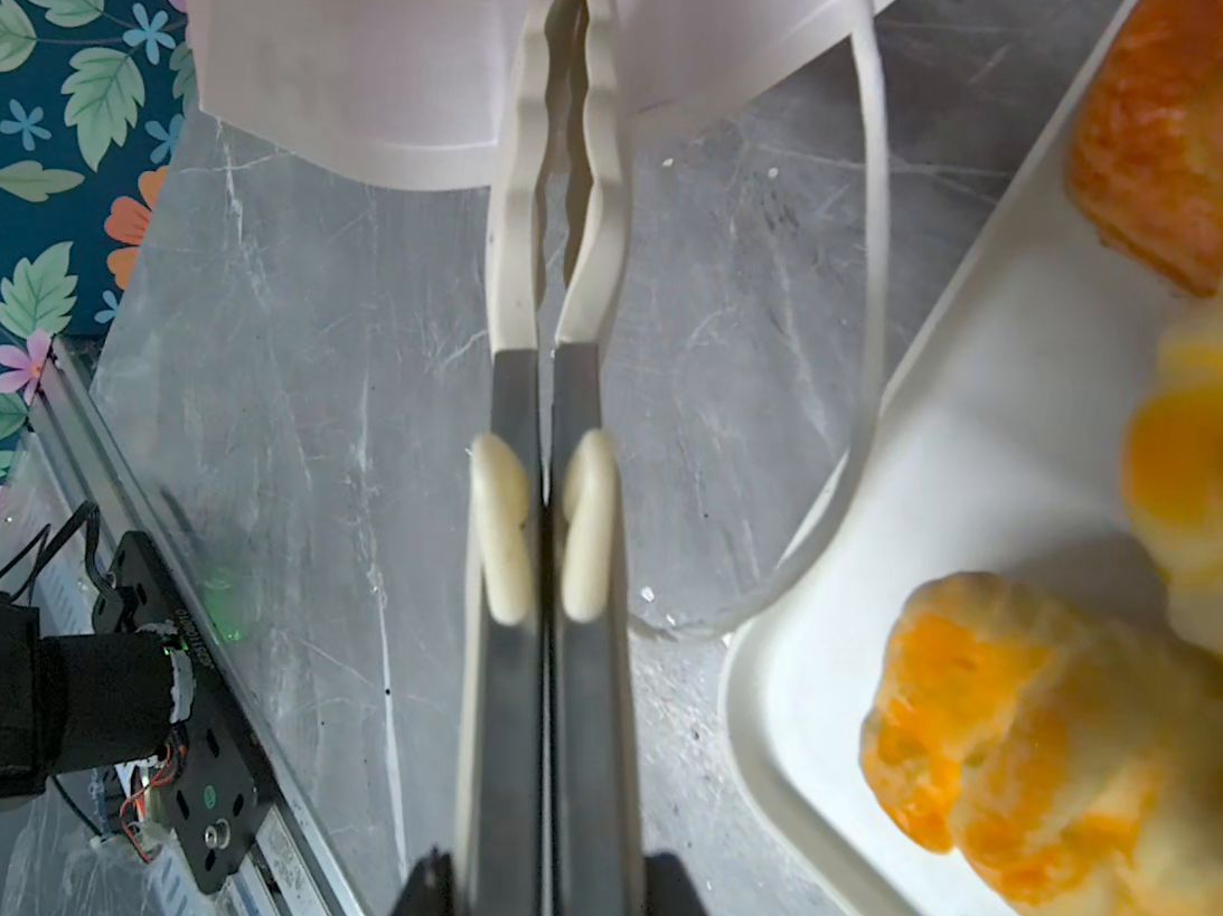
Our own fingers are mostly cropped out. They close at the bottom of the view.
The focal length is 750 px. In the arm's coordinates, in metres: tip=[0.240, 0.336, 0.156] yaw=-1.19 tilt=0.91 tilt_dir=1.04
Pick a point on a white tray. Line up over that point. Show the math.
White tray: at (1018, 392)
Spot straight below the gripper: (861, 754)
Gap right in the picture ≈ 0.046 m
Gap up in the picture ≈ 0.084 m
Picture right, in the arm's axes = (cos(yaw), sin(yaw)) = (cos(-1.19), sin(-1.19)) = (0.372, -0.928)
Picture up, in the arm's axes = (-sin(yaw), cos(yaw)) = (0.928, 0.372)
Move = gap right × picture right + gap up × picture up = 0.046 × (0.372, -0.928) + 0.084 × (0.928, 0.372) = (0.095, -0.011) m
Target = tip + move = (0.240, 0.336) + (0.095, -0.011) = (0.335, 0.325) m
Distance to move = √(0.095² + (-0.011)²) = 0.096 m
Already lined up (within 0.02 m)? 0.096 ≥ 0.02, so no
